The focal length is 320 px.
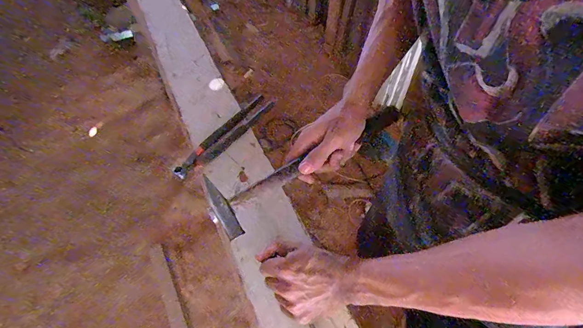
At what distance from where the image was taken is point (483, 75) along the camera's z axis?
0.240 metres

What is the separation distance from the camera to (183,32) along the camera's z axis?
647 millimetres

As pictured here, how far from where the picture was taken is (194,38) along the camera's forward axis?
0.675 meters

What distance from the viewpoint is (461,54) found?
247 mm

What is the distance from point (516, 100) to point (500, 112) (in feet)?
0.059

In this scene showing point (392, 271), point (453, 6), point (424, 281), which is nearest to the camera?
point (453, 6)

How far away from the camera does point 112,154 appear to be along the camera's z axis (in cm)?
55.4

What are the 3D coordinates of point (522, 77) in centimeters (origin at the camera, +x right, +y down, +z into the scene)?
(15.7, -5.9, 21.5)

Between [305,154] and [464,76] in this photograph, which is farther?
[305,154]

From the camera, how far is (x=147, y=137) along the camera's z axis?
0.614m

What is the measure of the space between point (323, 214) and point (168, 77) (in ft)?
1.422

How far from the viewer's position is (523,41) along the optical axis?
0.204 m

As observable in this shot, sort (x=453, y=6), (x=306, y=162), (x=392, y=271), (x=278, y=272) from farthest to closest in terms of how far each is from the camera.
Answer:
(x=306, y=162) → (x=278, y=272) → (x=392, y=271) → (x=453, y=6)

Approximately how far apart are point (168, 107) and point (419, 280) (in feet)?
1.786

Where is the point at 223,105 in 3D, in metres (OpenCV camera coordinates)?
(-0.154, -0.133, 0.718)

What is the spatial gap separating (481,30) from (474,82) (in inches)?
1.60

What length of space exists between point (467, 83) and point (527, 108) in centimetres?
4.8

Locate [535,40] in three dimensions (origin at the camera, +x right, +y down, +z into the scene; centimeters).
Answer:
(15.2, -7.7, 19.7)

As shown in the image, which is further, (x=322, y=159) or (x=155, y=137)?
(x=155, y=137)

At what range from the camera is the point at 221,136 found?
587 mm

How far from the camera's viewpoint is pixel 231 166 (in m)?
0.560

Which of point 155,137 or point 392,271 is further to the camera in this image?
point 155,137

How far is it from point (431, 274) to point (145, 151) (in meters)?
0.544
